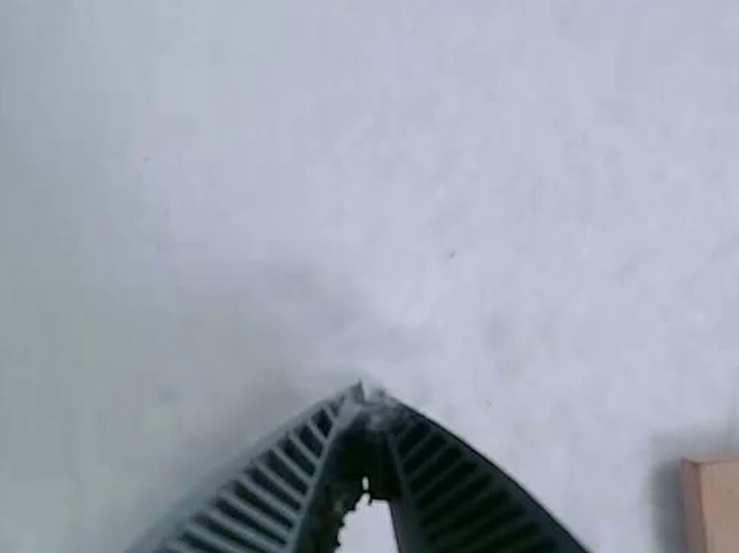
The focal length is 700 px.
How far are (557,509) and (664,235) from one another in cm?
6.0

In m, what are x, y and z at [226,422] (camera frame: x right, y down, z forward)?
(-0.029, 0.029, 0.142)

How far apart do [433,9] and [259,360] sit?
3.19 inches

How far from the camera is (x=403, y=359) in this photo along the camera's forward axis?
142mm

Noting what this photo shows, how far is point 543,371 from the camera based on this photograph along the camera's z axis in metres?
0.141

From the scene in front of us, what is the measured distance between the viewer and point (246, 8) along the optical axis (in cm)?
14.5

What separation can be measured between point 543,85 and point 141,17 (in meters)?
0.084

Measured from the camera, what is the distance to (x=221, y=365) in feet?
0.467

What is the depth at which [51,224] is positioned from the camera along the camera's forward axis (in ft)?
0.471

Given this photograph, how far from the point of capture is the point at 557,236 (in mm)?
143

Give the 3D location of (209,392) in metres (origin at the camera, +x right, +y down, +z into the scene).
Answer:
(-0.032, 0.024, 0.142)

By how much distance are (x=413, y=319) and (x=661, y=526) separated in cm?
6.4

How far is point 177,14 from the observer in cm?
14.5

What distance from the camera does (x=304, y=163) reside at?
14.4 cm

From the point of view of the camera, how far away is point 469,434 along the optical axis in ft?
0.461

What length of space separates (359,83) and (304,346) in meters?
0.056

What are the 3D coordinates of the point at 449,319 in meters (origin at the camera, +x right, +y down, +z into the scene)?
(0.016, 0.009, 0.142)

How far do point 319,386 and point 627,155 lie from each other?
0.080m
